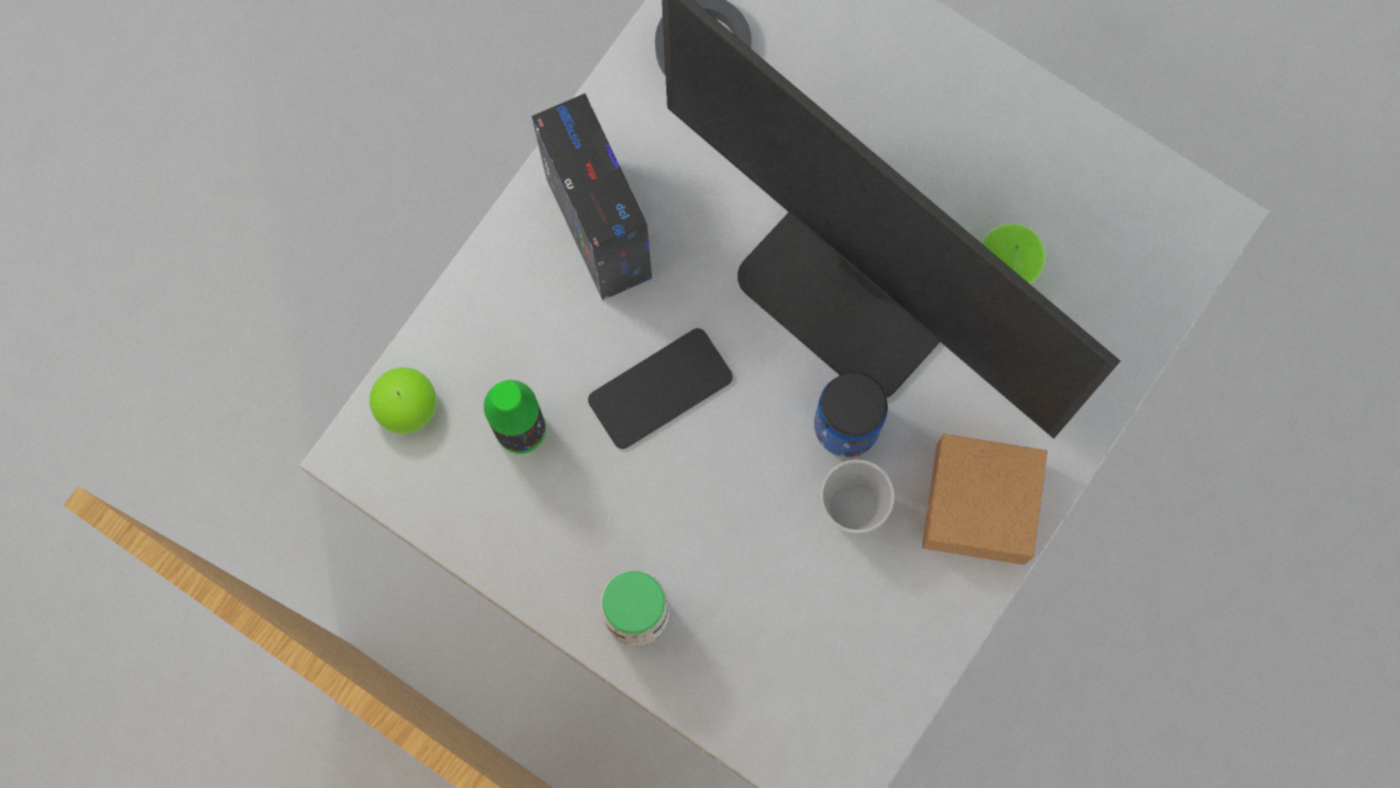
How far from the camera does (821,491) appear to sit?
7.132ft

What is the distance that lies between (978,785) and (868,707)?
0.91 m

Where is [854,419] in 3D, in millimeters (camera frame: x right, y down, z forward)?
(158, 26, 2148)

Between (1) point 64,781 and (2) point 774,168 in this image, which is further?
(1) point 64,781

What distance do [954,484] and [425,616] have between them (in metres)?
1.16

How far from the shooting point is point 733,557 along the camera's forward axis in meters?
2.23

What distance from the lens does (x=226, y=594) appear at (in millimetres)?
1730

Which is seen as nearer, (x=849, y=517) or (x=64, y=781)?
(x=849, y=517)

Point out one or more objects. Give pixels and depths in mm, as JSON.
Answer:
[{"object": "jar", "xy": [635, 607], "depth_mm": 2113}, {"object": "box", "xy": [593, 196], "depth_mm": 2103}]

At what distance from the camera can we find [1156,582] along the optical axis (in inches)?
122.60

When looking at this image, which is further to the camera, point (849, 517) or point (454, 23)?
point (454, 23)

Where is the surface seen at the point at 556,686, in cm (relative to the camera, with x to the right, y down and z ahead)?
(-21.1, 43.0, 308.3)

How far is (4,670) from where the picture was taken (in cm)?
309.0

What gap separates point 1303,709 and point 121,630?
5.722ft

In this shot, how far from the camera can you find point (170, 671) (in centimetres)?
308.9

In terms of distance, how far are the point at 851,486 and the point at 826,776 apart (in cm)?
30.7

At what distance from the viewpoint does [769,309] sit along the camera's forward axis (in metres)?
2.28

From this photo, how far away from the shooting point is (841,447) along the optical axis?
2.21 metres
